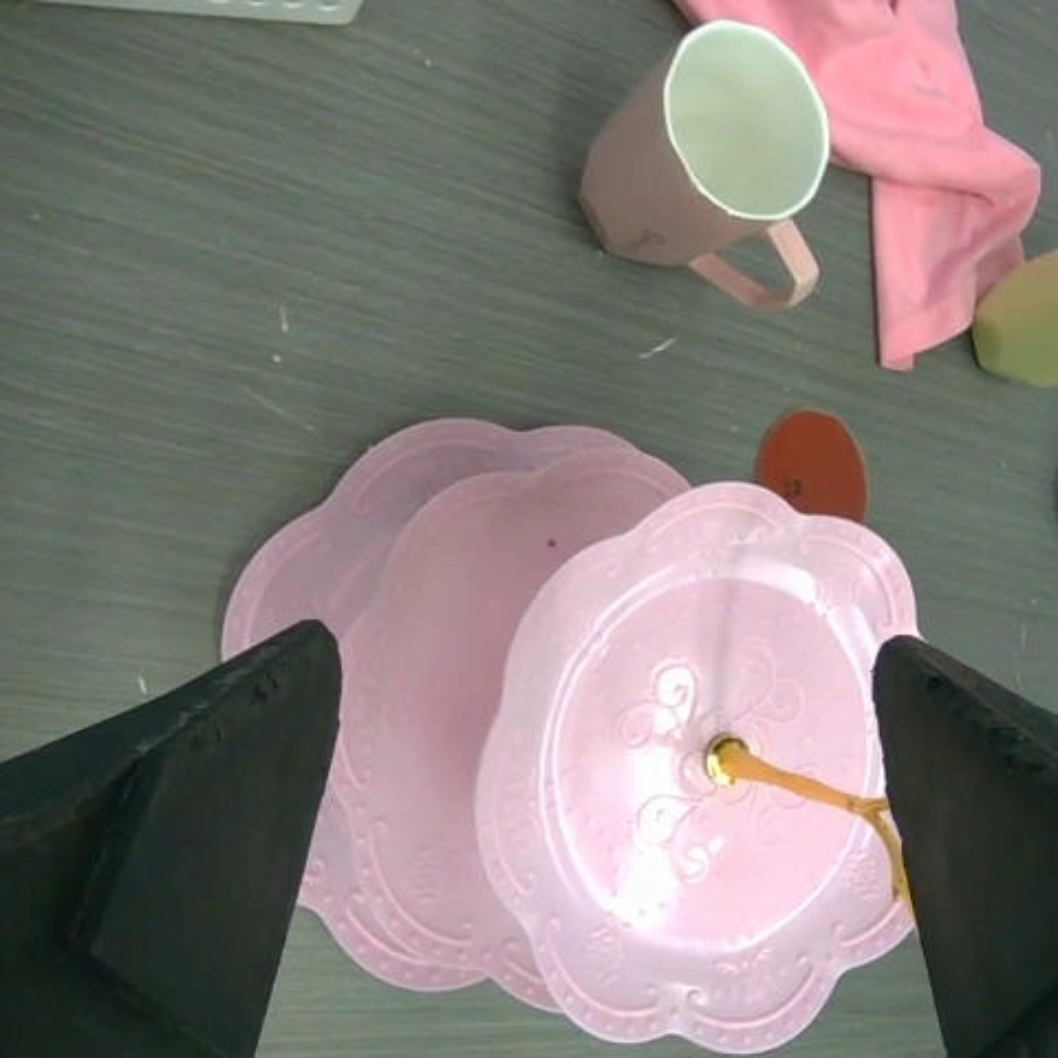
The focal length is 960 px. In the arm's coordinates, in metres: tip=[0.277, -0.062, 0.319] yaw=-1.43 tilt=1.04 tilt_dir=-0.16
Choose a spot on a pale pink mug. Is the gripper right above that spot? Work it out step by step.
Pale pink mug: at (737, 177)
Going straight down, the gripper lands at: (299, 632)
Gap right in the image ≈ 0.173 m
Gap up in the image ≈ 0.207 m
Image right, in the arm's axes = (cos(yaw), sin(yaw)) = (cos(-1.43), sin(-1.43)) = (0.140, -0.990)
Image up, in the arm's axes = (-sin(yaw), cos(yaw)) = (0.990, 0.140)
Move = gap right × image right + gap up × image up = 0.173 × (0.140, -0.990) + 0.207 × (0.990, 0.140) = (0.229, -0.142) m
New position = tip + move = (0.277, -0.062) + (0.229, -0.142) = (0.506, -0.204) m
Length of the move = √(0.229² + (-0.142)²) = 0.269 m
Lined up (within 0.02 m)? 0.269 ≥ 0.02, so no
